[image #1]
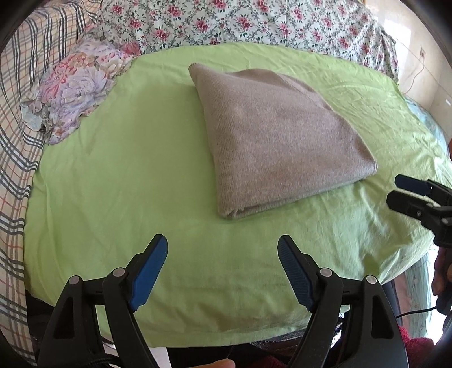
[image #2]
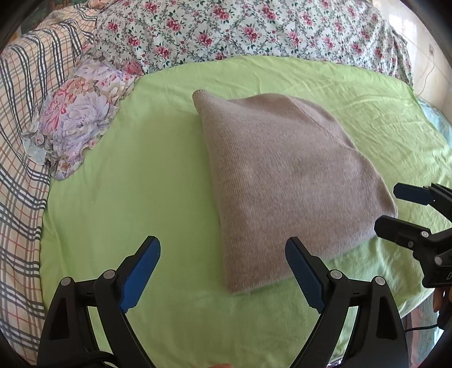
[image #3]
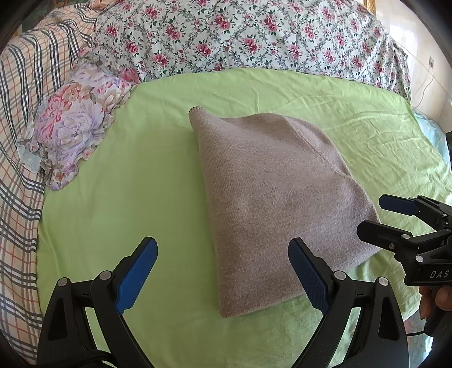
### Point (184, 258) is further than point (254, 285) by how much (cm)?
5.6

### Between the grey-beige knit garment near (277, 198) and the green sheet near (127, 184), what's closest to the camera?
grey-beige knit garment

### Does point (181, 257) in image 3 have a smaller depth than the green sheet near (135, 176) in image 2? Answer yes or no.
Yes.

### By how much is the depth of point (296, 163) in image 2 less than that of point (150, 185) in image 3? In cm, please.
10.2

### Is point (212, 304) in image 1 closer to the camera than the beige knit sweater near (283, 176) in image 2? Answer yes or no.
Yes.

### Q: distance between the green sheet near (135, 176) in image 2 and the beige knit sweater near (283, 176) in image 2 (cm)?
24.7

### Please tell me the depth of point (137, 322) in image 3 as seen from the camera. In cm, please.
15.5

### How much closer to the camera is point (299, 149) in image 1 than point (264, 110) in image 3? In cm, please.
20.7

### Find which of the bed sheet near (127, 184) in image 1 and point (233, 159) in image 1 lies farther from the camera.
bed sheet near (127, 184) in image 1

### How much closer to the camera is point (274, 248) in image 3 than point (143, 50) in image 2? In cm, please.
23.4

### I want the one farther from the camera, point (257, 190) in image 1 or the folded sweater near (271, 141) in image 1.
folded sweater near (271, 141) in image 1

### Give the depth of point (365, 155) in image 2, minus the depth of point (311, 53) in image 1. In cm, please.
-21.2

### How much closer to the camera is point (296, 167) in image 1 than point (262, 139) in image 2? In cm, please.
3.0

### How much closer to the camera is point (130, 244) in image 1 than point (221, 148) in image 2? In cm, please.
4.2

